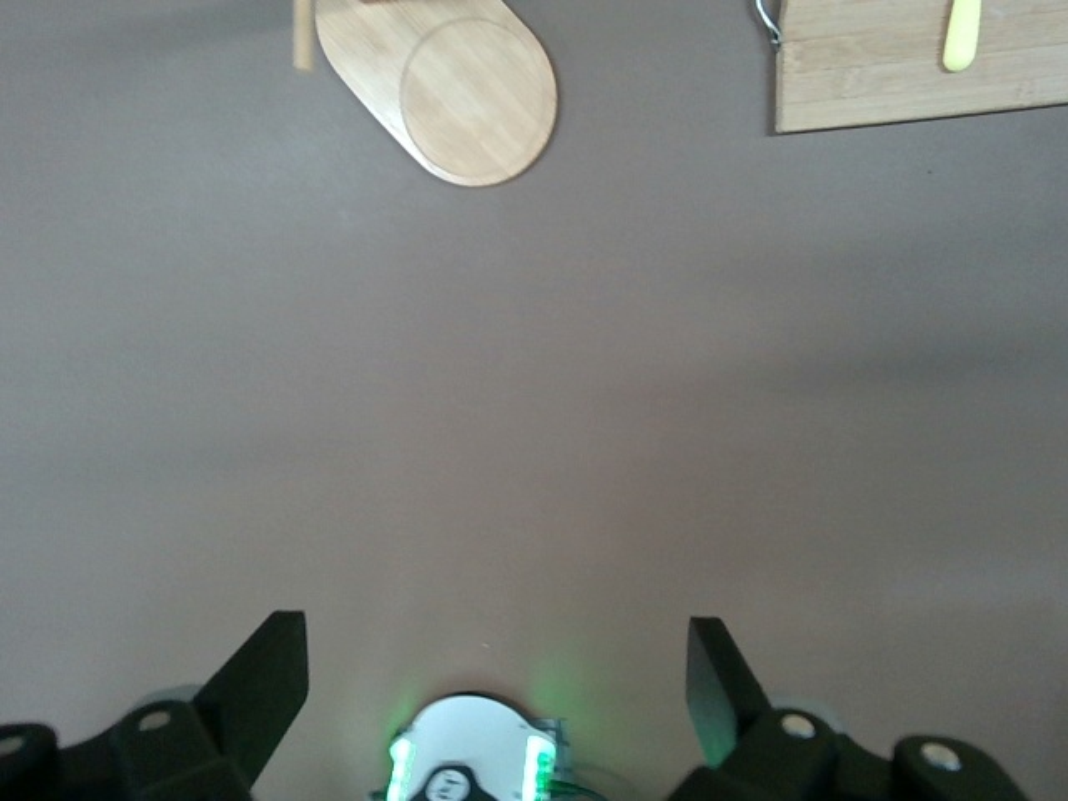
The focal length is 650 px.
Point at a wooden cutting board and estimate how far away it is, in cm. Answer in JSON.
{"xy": [454, 75], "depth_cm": 52.4}
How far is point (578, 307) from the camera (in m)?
0.587
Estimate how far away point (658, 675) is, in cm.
70.5
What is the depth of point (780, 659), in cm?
68.9
